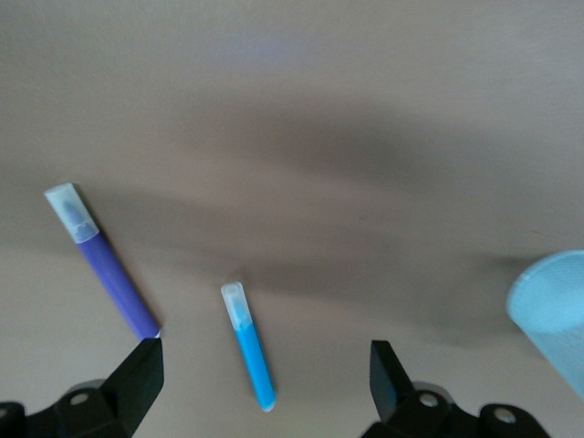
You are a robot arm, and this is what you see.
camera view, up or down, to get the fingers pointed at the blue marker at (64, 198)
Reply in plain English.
Seen from the hand camera, aiming at the blue marker at (64, 198) calls for a shift up.
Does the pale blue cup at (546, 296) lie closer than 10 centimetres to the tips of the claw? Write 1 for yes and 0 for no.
0
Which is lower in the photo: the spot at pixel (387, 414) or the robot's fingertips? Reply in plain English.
The spot at pixel (387, 414) is lower in the photo.
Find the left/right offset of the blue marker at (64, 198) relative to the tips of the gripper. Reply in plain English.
The off-center distance of the blue marker at (64, 198) from the gripper centerline is 12.8 centimetres left.
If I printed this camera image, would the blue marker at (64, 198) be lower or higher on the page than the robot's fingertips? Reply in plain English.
In the camera image, the blue marker at (64, 198) appears higher than the robot's fingertips.
